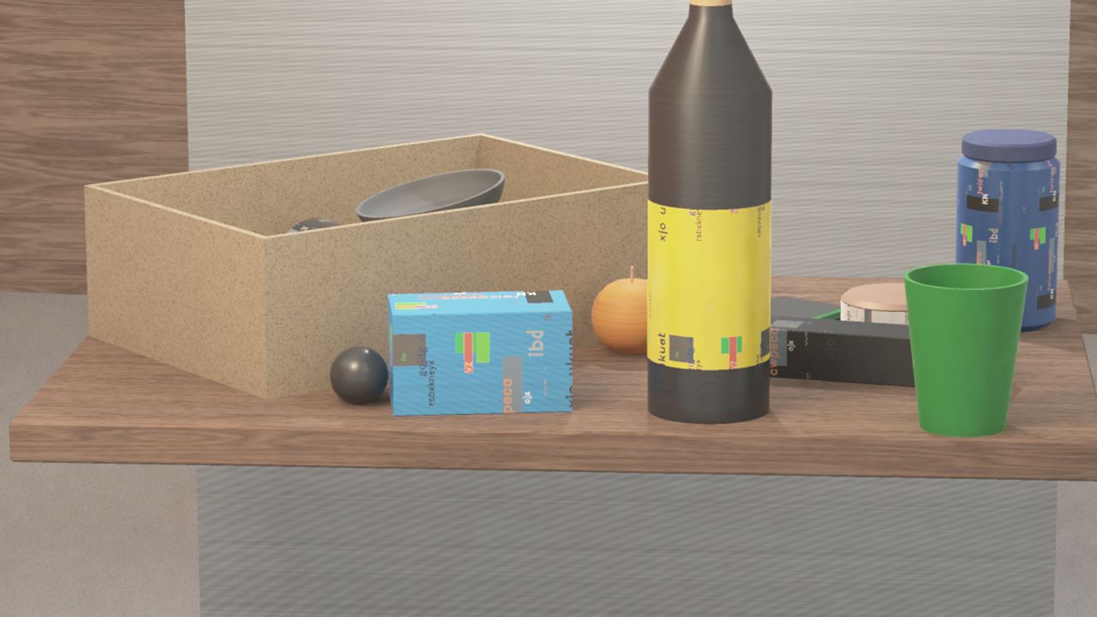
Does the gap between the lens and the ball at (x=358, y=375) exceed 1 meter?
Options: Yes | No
Yes
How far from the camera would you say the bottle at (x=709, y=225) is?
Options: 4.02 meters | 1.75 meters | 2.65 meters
2.65 meters
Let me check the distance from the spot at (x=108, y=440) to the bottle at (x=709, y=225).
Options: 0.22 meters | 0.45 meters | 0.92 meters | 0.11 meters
0.45 meters
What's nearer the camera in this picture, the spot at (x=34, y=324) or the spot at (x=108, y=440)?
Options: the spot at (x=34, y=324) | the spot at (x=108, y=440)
the spot at (x=108, y=440)
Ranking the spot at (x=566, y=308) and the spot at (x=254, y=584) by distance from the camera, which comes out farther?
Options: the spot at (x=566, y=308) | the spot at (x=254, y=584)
the spot at (x=254, y=584)
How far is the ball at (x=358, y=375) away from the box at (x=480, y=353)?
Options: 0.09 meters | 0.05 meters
0.09 meters
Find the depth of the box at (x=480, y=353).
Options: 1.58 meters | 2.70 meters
2.70 meters
